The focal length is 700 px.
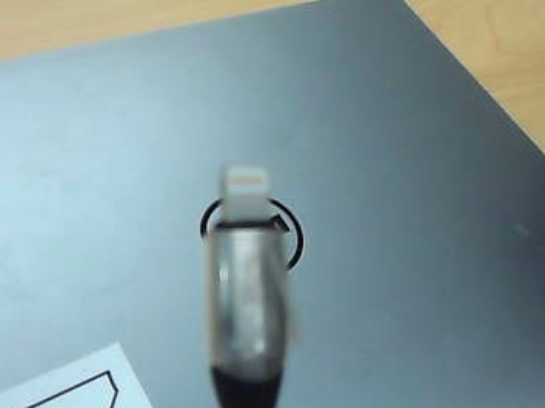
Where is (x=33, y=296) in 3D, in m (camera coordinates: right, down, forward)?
(-0.078, 0.030, 0.234)

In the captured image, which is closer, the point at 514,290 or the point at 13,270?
the point at 13,270

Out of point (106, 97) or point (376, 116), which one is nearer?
point (106, 97)

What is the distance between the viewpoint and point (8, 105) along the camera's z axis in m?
0.279

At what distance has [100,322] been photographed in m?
0.233

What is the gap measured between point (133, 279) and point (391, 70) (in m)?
0.177

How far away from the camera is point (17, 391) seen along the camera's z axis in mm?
214

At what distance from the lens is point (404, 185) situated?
30.4cm

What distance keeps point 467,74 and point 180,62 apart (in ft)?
0.491

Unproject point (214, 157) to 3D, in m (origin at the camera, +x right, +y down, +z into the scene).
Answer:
(-0.023, -0.019, 0.288)

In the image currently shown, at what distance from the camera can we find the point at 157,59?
31.5cm

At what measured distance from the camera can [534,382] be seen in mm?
257

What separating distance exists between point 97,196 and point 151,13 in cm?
13.8

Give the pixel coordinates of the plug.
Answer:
[245, 276]

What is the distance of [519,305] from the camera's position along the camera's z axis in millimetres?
278

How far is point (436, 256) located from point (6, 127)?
175mm

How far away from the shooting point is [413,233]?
0.945 feet

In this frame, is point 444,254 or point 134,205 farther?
point 444,254
